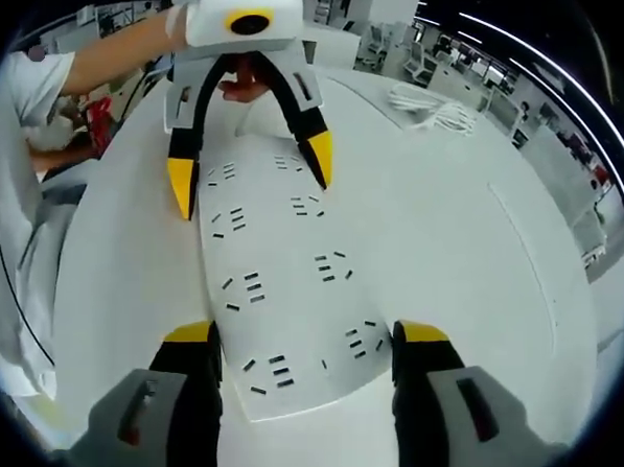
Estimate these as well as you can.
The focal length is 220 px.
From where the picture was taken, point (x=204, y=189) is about 0.148 m away.
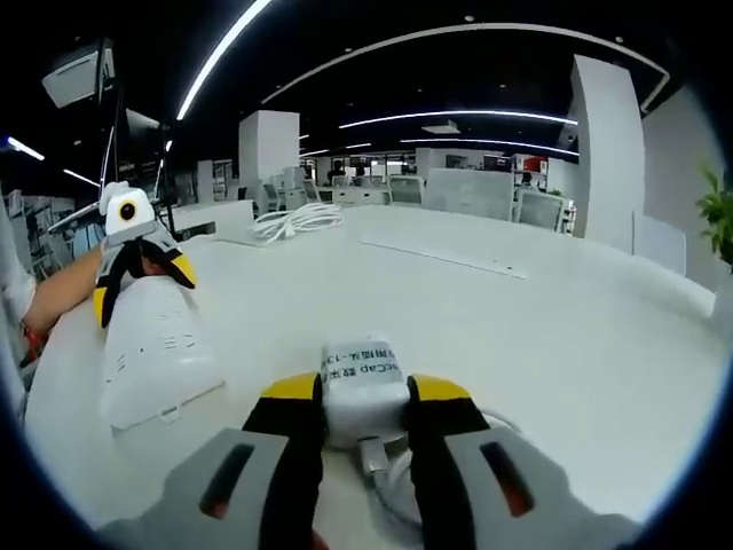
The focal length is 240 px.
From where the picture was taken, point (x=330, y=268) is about 0.311 m away.
